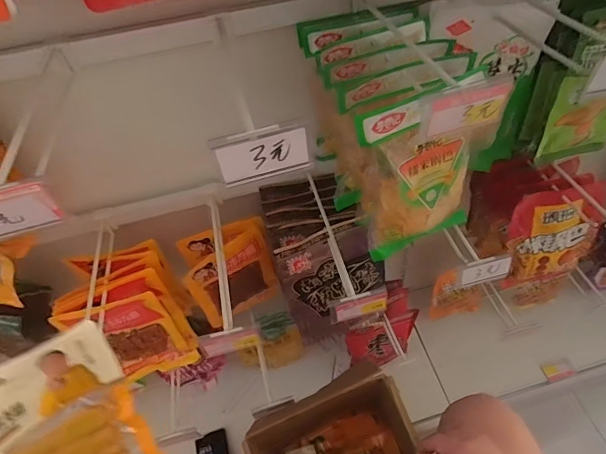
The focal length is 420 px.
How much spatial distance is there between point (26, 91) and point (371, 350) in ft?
2.69

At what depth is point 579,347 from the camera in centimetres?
122.9

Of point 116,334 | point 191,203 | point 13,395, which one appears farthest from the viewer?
point 191,203

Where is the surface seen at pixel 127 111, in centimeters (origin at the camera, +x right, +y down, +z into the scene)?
(-27.4, -18.1, 66.9)

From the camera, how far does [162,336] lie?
2.364 feet

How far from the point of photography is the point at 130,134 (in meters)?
0.69

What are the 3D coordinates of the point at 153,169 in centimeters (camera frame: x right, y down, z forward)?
(-25.4, -9.9, 72.9)

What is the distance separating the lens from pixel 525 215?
0.71 metres

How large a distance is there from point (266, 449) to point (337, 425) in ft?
0.55

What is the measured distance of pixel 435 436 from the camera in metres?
0.58

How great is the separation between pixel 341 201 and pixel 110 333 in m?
0.43

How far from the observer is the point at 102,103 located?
0.65 meters

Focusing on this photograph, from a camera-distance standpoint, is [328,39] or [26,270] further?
[26,270]

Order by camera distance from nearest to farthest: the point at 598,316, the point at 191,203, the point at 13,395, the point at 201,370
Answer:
the point at 13,395
the point at 191,203
the point at 201,370
the point at 598,316

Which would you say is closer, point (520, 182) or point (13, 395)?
point (13, 395)

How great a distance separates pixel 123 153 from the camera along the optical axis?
706 mm

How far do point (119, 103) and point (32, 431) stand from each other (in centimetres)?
46.7

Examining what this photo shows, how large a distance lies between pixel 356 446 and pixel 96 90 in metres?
0.85

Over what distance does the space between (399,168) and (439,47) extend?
0.608 feet

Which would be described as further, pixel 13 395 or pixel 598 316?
pixel 598 316

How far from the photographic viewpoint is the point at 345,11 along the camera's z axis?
552 mm

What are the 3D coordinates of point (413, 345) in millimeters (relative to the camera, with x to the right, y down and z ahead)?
(311, 331, 1149)

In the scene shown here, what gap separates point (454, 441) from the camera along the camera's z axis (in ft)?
1.82
